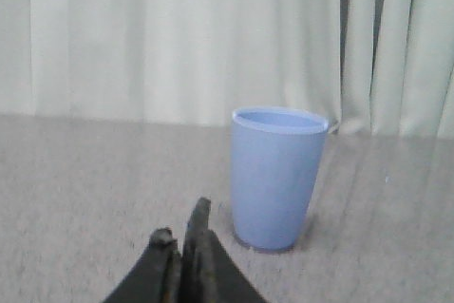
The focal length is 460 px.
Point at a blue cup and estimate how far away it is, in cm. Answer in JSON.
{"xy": [277, 142], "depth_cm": 35.6}
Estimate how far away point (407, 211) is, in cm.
49.9
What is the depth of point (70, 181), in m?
0.520
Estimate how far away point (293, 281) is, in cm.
35.5
